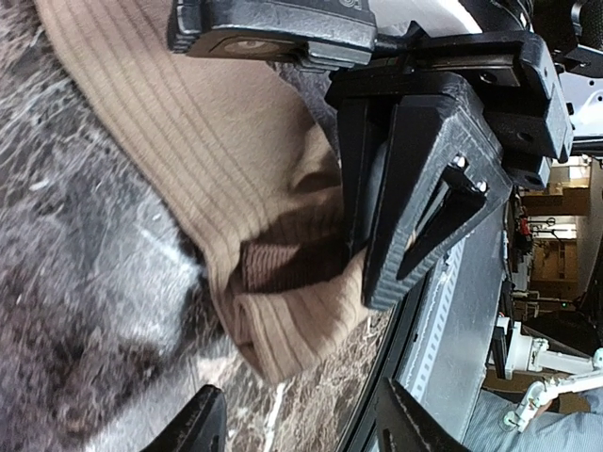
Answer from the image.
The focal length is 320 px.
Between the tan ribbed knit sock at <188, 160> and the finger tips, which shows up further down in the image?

The finger tips.

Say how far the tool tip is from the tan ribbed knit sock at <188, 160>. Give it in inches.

About 3.6 inches.

